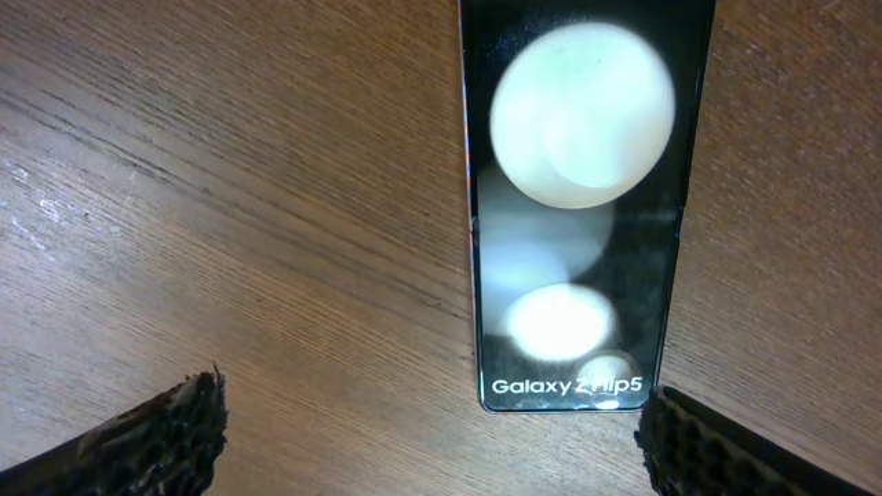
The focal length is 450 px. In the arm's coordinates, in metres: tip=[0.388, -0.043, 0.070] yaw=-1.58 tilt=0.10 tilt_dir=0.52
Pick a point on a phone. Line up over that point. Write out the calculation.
Phone: pixel (583, 69)
Going straight down, the gripper lands at: (450, 261)
Error right in the picture ~ 0.039 m
Error up in the picture ~ 0.067 m
Picture right, in the arm's axes = (cos(yaw), sin(yaw)) = (cos(-1.58), sin(-1.58)) = (-0.009, -1.000)
Picture up, in the arm's axes = (-sin(yaw), cos(yaw)) = (1.000, -0.009)
Move = error right * picture right + error up * picture up = 0.039 * (-0.009, -1.000) + 0.067 * (1.000, -0.009) = (0.067, -0.040) m
New position = tip + move = (0.388, -0.043) + (0.067, -0.040) = (0.455, -0.083) m
Distance to move = sqrt(0.067**2 + (-0.040)**2) = 0.078 m
Already lined up (within 0.02 m)? 0.078 >= 0.02, so no
